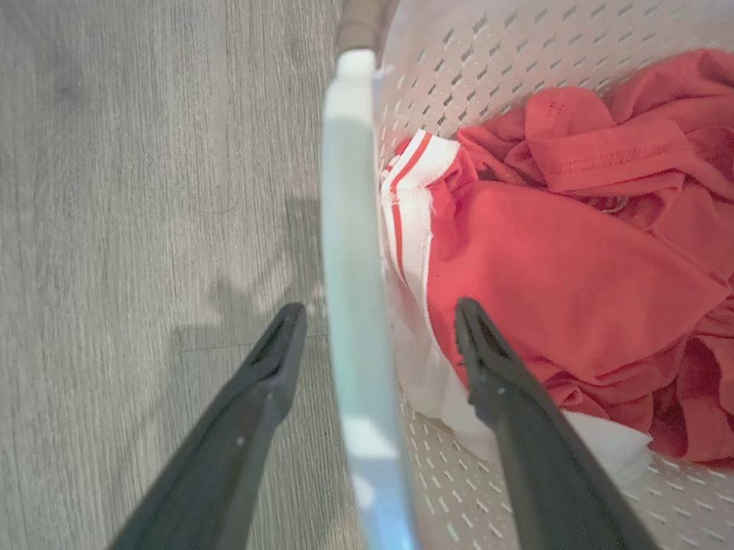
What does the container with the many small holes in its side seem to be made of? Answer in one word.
Plastic

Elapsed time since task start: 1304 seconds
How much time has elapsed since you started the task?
1304 seconds

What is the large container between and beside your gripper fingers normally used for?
It is normally used for holding laundry or other household items.

In this picture, how far from the camera is the floor seen at [57, 230]? Give it in metres.
Approximately 0.231 m

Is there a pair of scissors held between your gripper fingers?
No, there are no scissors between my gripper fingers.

